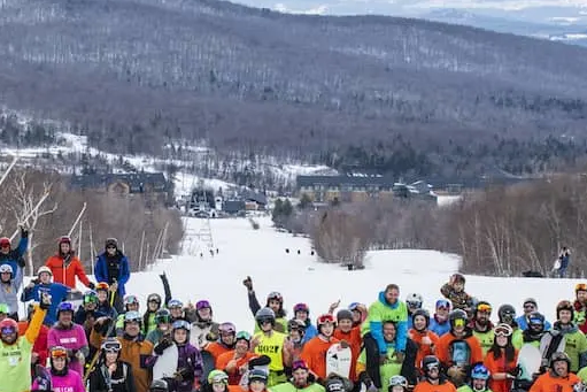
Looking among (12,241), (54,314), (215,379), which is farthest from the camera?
(12,241)

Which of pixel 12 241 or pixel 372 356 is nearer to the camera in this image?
pixel 372 356

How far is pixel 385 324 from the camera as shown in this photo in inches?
476

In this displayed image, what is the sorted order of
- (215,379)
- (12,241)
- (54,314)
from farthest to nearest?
(12,241), (54,314), (215,379)

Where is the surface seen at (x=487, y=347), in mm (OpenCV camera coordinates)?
(2115, 1660, 12216)

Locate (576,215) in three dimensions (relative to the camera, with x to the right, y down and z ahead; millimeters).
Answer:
(16903, 1220, 68095)

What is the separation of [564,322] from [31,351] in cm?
590

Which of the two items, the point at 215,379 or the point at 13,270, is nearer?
the point at 215,379

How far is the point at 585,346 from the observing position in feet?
41.2

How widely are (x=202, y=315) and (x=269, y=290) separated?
13807mm

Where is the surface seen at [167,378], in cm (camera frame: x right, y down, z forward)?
(-127, 184, 1102)

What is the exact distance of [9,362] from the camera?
34.4 ft

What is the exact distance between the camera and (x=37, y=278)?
1378cm

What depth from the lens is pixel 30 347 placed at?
1068 centimetres

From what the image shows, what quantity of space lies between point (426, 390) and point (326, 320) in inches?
57.4

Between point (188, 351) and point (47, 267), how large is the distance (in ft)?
12.4

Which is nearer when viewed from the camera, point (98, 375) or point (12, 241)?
point (98, 375)

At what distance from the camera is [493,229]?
2913 inches

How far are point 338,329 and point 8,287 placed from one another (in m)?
4.19

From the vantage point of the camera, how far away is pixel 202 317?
12.6 meters

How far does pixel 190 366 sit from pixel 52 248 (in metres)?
45.9

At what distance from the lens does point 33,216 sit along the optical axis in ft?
135

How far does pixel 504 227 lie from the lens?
70.8 metres
